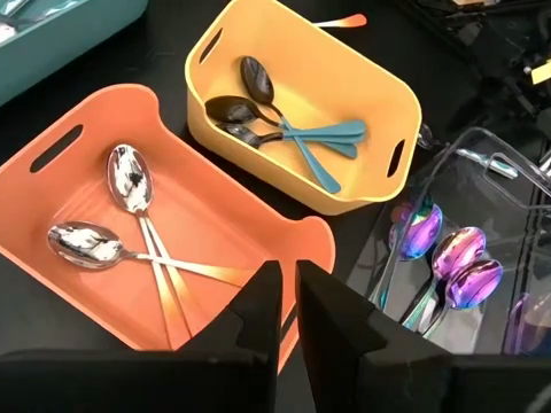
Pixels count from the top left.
- Looking at this photo, what's the depth of the spot at pixel (304, 171) (mm)?
- 378 mm
- Please determine how far apart the spot at pixel (468, 117) and the spot at pixel (460, 339) are. (Unit: mm)
- 257 mm
- Camera-to-spot at pixel (395, 39) range (mm)?
- 525 mm
- which is nearer, the spot at pixel (460, 339) or the spot at pixel (148, 286)
- The spot at pixel (148, 286)
- closer one? the spot at pixel (468, 117) / the spot at pixel (346, 358)
- The spot at pixel (346, 358)
- Estimate the camera's range to the spot at pixel (394, 126). (Unit: mm)
- 385 mm
- Could you work out the distance between the spot at pixel (346, 358) and the spot at pixel (395, 39) (mm)?
- 549 mm
